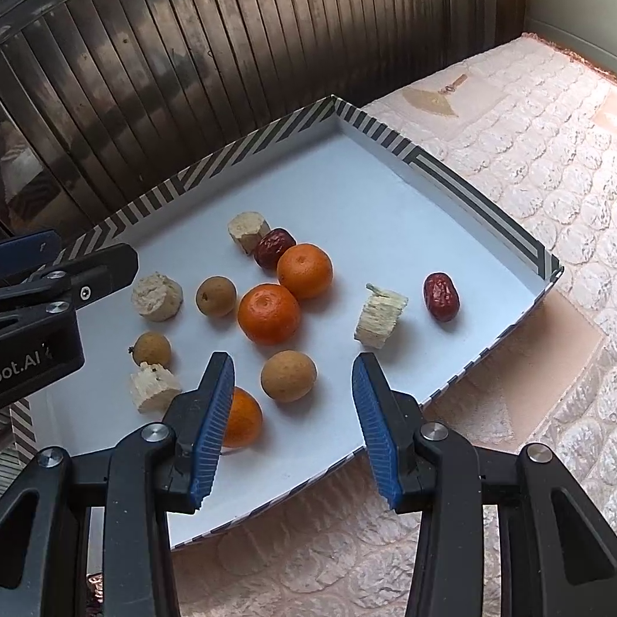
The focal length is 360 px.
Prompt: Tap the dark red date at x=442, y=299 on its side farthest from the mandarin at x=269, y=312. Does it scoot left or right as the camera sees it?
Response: left

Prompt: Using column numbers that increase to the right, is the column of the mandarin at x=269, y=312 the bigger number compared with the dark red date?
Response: no

